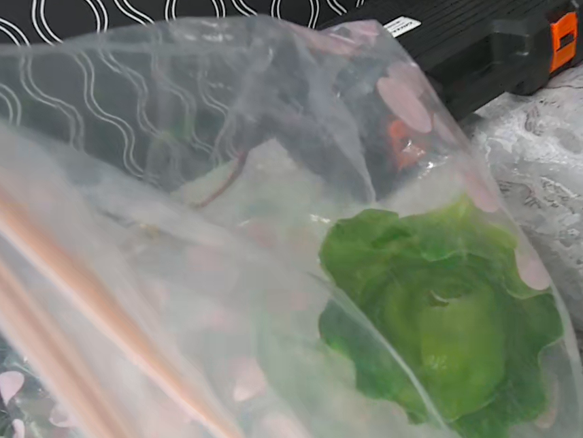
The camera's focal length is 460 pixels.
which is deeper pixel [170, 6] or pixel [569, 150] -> Pixel [170, 6]
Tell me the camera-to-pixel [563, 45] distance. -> 482mm
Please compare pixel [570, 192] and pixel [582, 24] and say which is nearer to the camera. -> Pixel [570, 192]
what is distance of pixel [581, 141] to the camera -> 423mm
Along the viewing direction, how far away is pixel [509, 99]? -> 513mm
